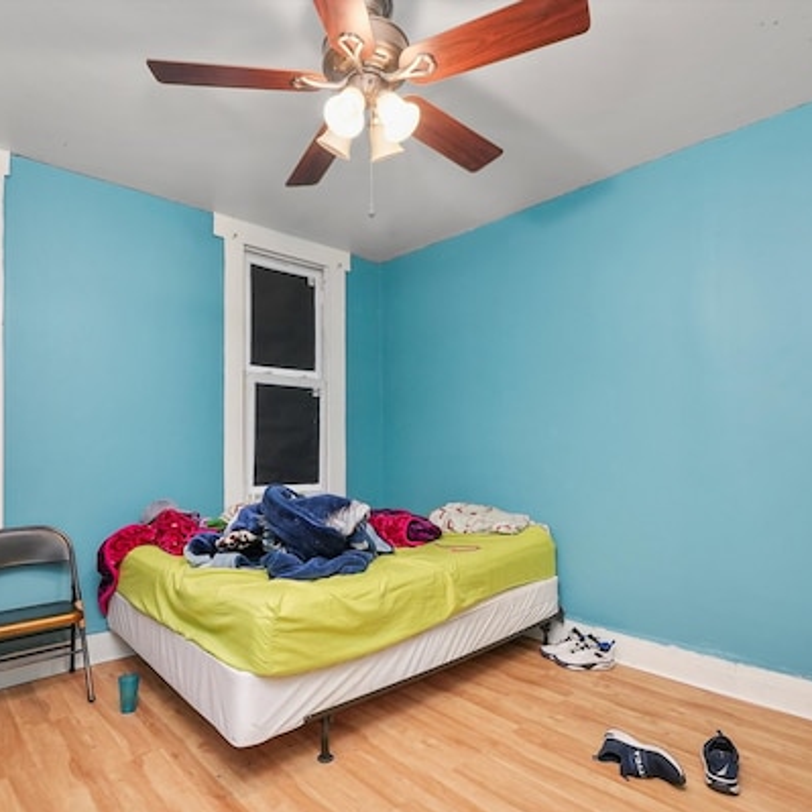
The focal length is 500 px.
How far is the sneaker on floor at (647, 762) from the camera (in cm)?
168.8
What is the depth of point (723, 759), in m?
1.649
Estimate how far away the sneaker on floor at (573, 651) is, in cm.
258.2
